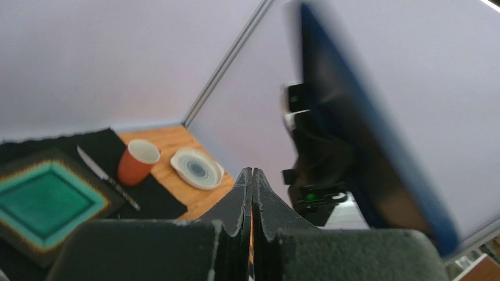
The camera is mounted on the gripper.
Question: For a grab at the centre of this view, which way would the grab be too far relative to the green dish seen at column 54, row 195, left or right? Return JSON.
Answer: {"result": "right"}

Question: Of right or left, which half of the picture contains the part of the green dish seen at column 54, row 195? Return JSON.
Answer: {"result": "left"}

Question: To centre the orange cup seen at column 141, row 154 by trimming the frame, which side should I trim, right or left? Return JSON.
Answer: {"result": "right"}

